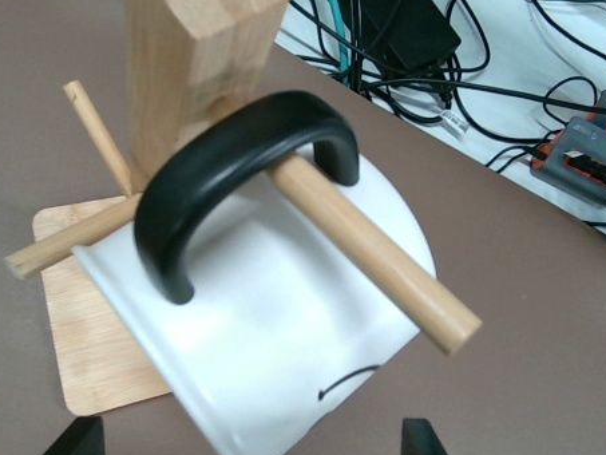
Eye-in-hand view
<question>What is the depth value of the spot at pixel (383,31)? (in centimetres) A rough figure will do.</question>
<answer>approx. 53 centimetres</answer>
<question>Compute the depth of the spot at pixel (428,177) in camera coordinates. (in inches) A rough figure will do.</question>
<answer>approx. 21 inches</answer>
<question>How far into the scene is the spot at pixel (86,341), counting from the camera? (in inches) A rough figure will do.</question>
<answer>approx. 15 inches</answer>
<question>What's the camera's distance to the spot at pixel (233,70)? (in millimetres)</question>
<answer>approx. 120 millimetres</answer>
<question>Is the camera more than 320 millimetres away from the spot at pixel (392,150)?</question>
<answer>yes</answer>
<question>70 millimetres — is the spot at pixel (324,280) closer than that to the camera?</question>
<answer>no</answer>
